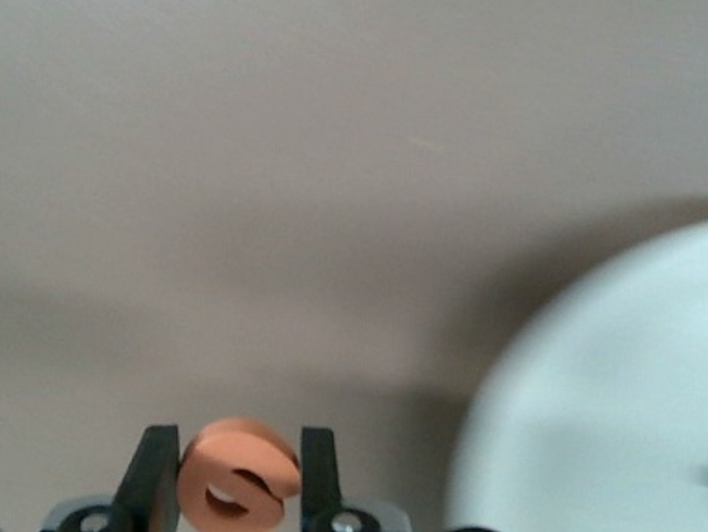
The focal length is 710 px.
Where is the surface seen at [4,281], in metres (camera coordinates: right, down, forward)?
(-0.122, 0.006, 0.239)

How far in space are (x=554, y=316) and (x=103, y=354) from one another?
15.6 cm

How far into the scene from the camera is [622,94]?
23.4cm

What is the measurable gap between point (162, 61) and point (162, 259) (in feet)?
0.22

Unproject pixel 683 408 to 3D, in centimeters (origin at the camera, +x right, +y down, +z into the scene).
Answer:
(11.2, 4.8, 25.6)

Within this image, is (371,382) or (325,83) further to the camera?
(371,382)

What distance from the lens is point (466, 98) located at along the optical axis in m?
0.23

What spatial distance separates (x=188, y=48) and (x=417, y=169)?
0.09m

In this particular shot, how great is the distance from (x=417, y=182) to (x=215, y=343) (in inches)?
3.52

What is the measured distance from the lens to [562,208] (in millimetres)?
242

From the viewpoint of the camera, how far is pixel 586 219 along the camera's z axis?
0.24 metres

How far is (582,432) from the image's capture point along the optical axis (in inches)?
10.08

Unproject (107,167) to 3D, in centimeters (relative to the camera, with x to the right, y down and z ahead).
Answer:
(-8.3, -3.3, 23.1)

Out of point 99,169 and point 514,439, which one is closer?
point 99,169

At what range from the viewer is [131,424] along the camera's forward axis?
255mm

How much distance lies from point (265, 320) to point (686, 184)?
5.82 inches

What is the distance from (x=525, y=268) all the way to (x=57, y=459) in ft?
0.60

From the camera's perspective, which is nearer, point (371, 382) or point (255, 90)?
point (255, 90)

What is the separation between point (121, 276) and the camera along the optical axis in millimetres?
241

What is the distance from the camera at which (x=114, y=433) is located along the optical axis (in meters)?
0.26

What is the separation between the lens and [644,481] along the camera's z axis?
0.864 ft
